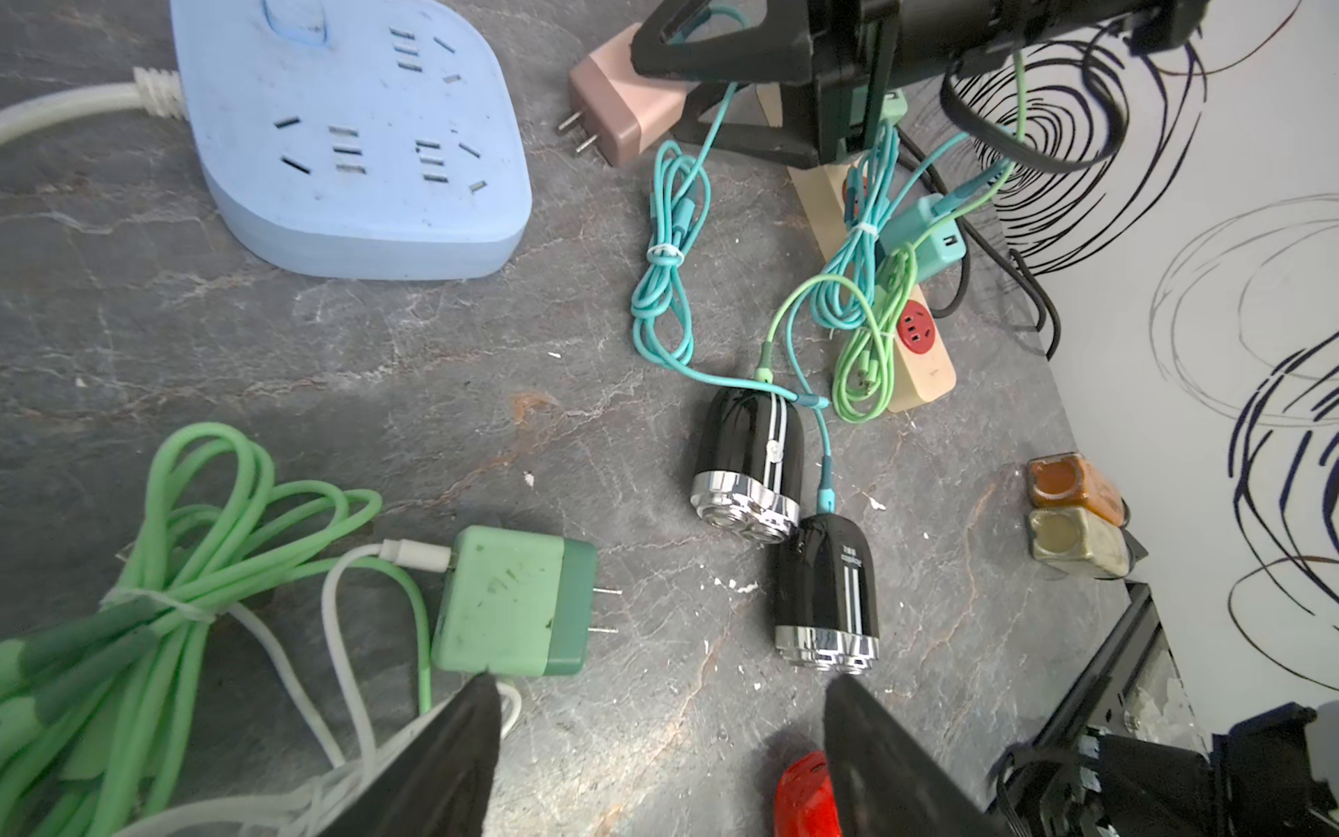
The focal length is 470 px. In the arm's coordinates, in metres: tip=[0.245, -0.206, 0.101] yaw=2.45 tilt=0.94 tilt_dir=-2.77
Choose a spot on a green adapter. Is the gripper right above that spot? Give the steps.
Green adapter: pixel (513, 613)
Going straight down, the gripper lands at: (547, 651)
Error right in the picture ≈ -0.012 m
Error up in the picture ≈ 0.011 m
Picture right, in the arm's axes = (cos(yaw), sin(yaw)) = (cos(2.45), sin(2.45)) = (-0.770, 0.638)
Picture up, in the arm's axes = (-sin(yaw), cos(yaw)) = (-0.638, -0.770)
Move = error right * picture right + error up * picture up = -0.012 * (-0.770, 0.638) + 0.011 * (-0.638, -0.770) = (0.002, -0.016) m
Goal = tip + move = (0.245, -0.206) + (0.002, -0.016) = (0.247, -0.222) m
Length of the move = sqrt(0.002^2 + (-0.016)^2) = 0.016 m
Lined up (within 0.02 m)? 0.016 < 0.02, so yes
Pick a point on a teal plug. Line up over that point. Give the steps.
Teal plug: pixel (936, 242)
Going straight down, the gripper lands at: (547, 651)
Error right in the picture ≈ 0.203 m
Error up in the picture ≈ 0.199 m
Picture right, in the arm's axes = (cos(yaw), sin(yaw)) = (cos(2.45), sin(2.45)) = (-0.770, 0.638)
Picture up, in the arm's axes = (-sin(yaw), cos(yaw)) = (-0.638, -0.770)
Move = error right * picture right + error up * picture up = 0.203 * (-0.770, 0.638) + 0.199 * (-0.638, -0.770) = (-0.283, -0.024) m
Goal = tip + move = (0.245, -0.206) + (-0.283, -0.024) = (-0.038, -0.230) m
Length of the move = sqrt((-0.283)^2 + (-0.024)^2) = 0.284 m
Already lined up (within 0.02 m)? 0.284 >= 0.02, so no
